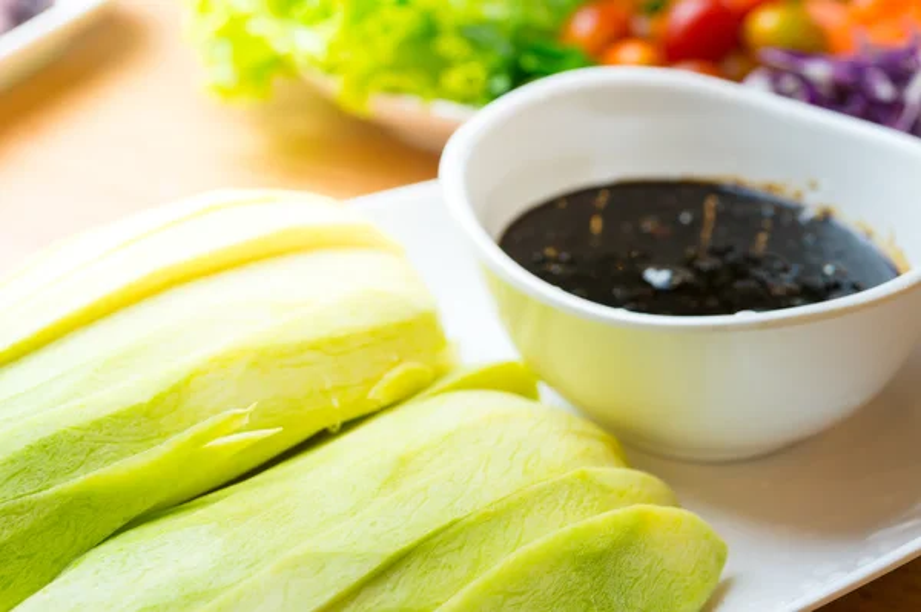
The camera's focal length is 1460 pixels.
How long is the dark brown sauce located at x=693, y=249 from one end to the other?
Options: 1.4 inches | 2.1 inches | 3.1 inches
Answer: 3.1 inches
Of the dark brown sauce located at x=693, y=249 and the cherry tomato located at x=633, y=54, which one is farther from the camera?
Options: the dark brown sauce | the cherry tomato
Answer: the cherry tomato
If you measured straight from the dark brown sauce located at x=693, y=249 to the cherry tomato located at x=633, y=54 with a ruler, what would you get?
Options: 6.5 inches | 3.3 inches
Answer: 6.5 inches
